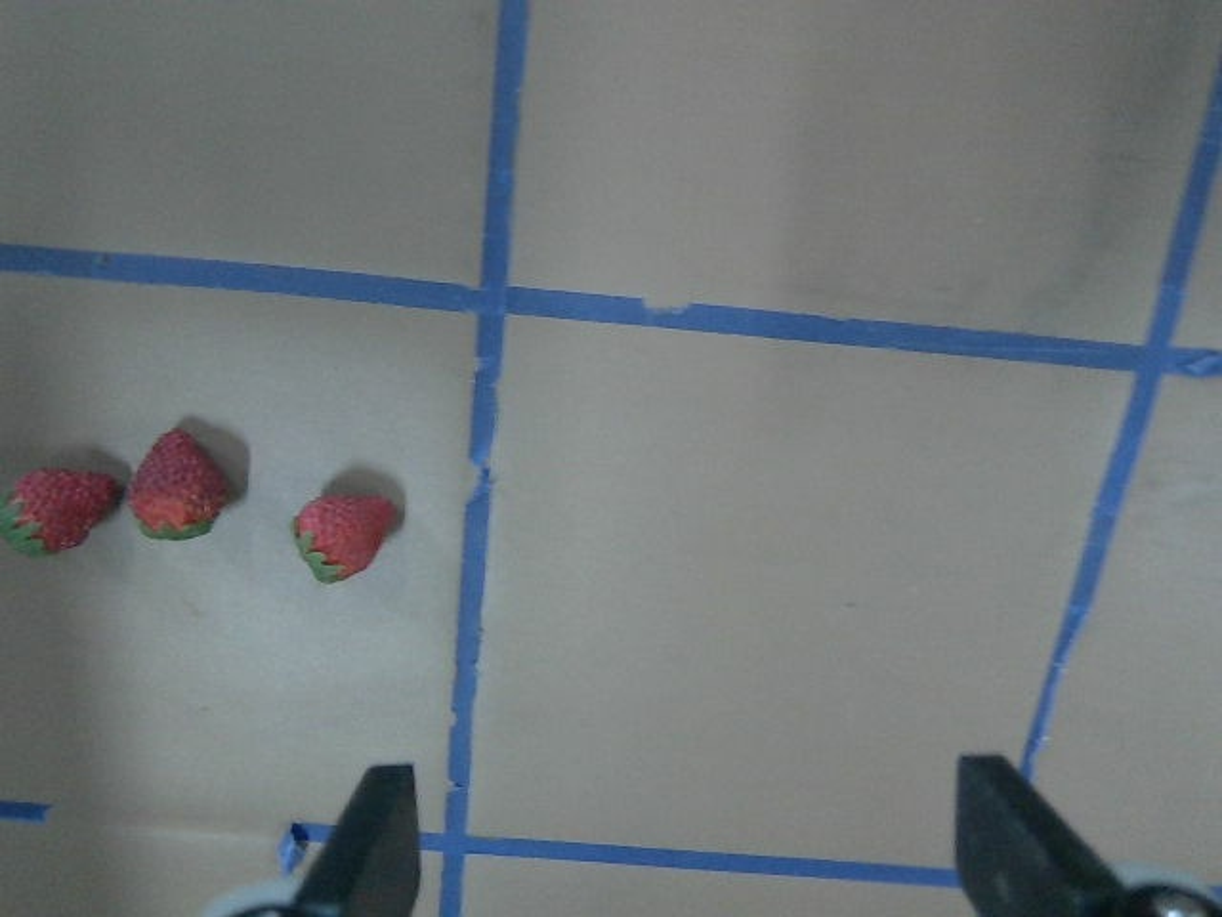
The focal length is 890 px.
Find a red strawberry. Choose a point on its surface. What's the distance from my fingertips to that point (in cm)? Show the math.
Where the fingertips would meet: pixel (681, 780), depth ≈ 16.0 cm
Red strawberry: pixel (52, 507), depth ≈ 31.3 cm
Forward = object depth - fingertip depth = 31.3 - 16.0 = 15.3 cm
Right of the fingertips ≈ -21.1 cm
Down from the fingertips ≈ -4.2 cm
Distance = √(forward² + right² + down²) = √(15.3² + (-21.1)² + (-4.2)²) = 26.4 cm
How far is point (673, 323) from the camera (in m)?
0.321
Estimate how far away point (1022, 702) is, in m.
0.369
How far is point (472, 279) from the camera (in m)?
0.315
